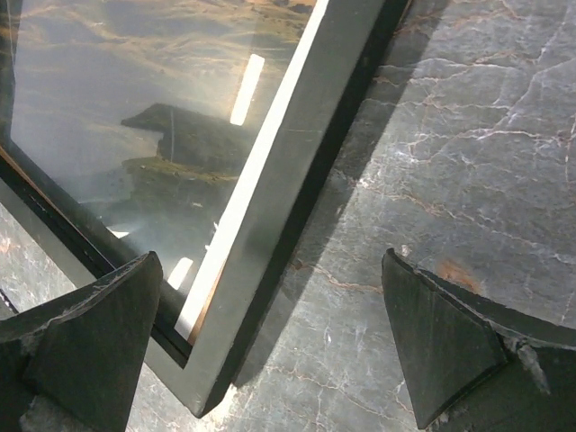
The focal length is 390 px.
### Quick one: the surface at column 153, row 278 or the surface at column 333, row 285, which is farther out from the camera? Answer in a sentence.
For the surface at column 333, row 285 versus the surface at column 153, row 278, the deeper object is the surface at column 333, row 285.

### Quick one: the surface at column 175, row 196 or the surface at column 4, row 256, which is farther out from the camera? Answer in a sentence.
For the surface at column 4, row 256 versus the surface at column 175, row 196, the deeper object is the surface at column 4, row 256.

### Quick one: the surface at column 220, row 278 or the surface at column 490, row 167, which is farther out from the camera? Answer in a sentence.
For the surface at column 490, row 167 versus the surface at column 220, row 278, the deeper object is the surface at column 220, row 278.

### How much distance separates the camera from the surface at column 269, row 121? Answer in a sentence.
The surface at column 269, row 121 appears at a camera distance of 18.3cm.

### What's the length of the vector from the surface at column 490, row 167 to the surface at column 175, row 196? Answer in a sentence.
The surface at column 490, row 167 and the surface at column 175, row 196 sit about 16.3cm from each other.

